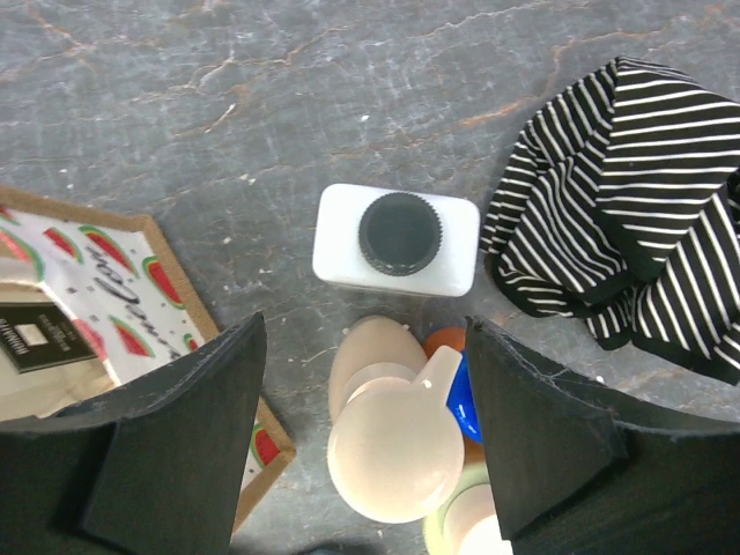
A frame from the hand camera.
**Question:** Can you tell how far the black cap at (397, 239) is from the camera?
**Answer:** 191 millimeters

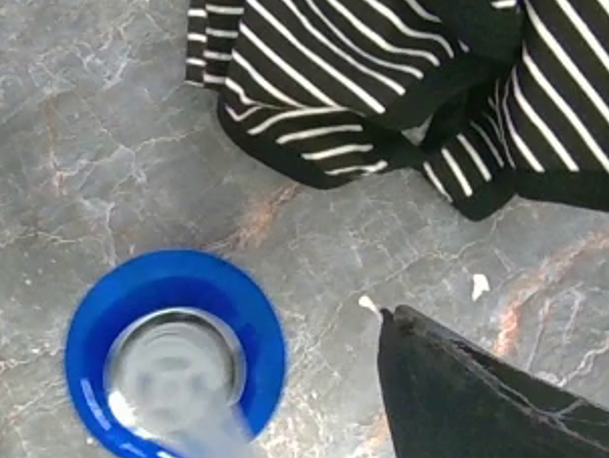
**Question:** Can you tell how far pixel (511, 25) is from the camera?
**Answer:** 266 millimeters

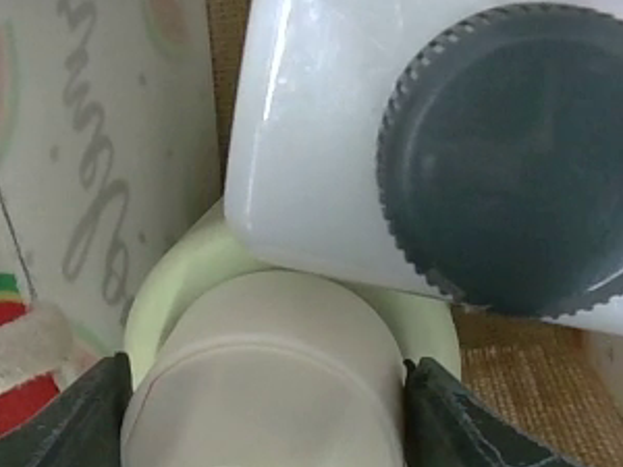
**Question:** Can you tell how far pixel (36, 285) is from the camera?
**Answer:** 157 millimeters

